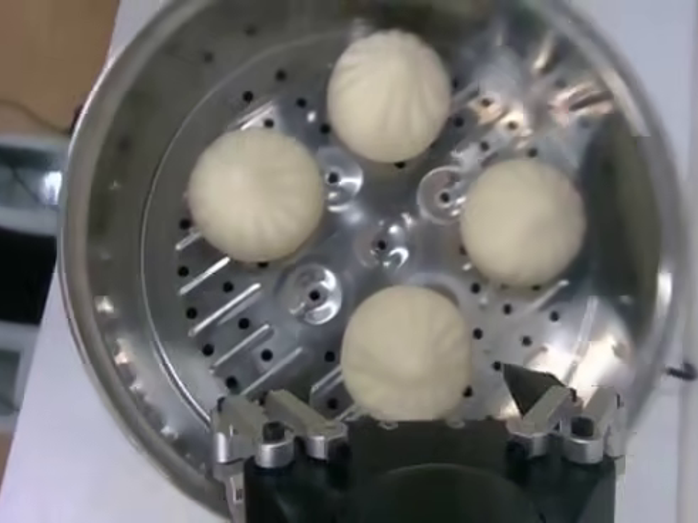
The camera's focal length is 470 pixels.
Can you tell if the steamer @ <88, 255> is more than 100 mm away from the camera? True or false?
True
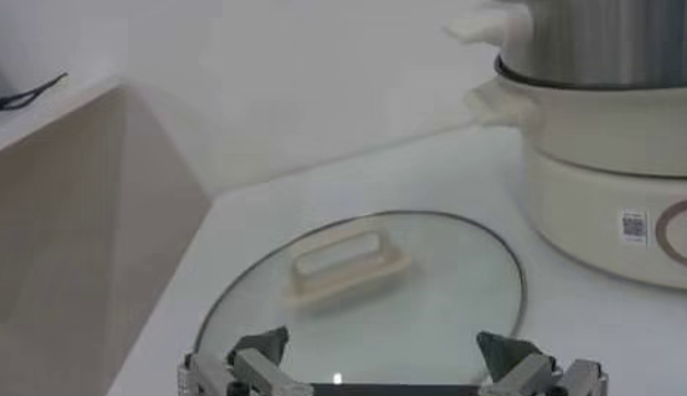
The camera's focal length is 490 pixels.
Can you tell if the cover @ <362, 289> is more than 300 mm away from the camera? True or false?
True
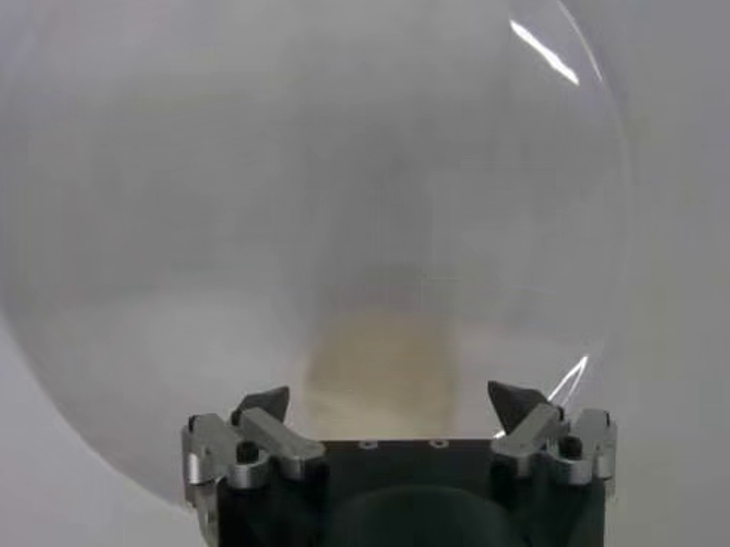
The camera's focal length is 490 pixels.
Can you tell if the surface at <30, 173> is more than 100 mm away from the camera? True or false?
True
